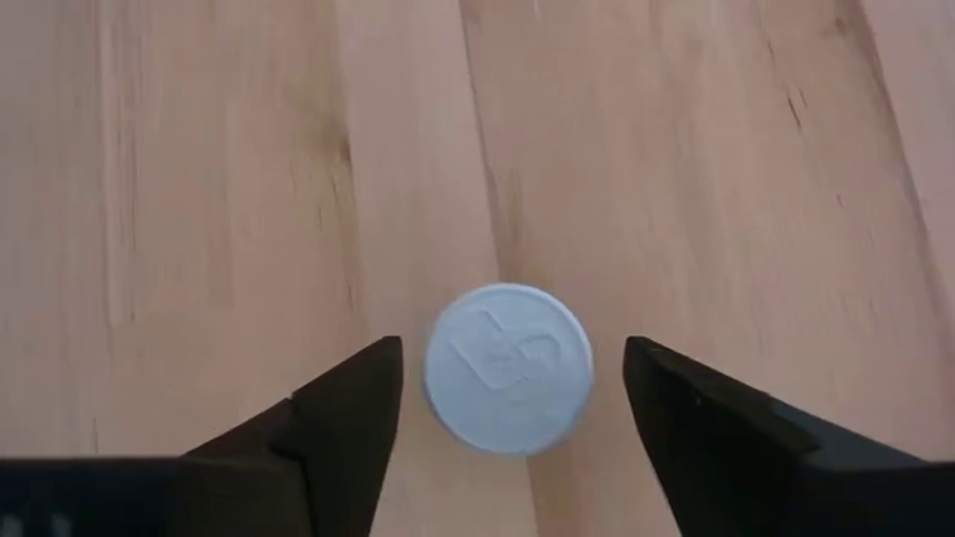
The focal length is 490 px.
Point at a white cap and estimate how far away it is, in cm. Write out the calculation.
Pixel: (508, 370)
Edges: (508, 284), (508, 454)
Size in the image = 454 - 284 = 170 px
Actual size ≈ 3.2 cm
Depth = focal length · actual size / size in the image = 490 · 3.2 / 170 = 9.2 cm
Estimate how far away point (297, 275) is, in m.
0.167
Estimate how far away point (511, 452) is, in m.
0.091
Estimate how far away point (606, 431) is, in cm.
15.4
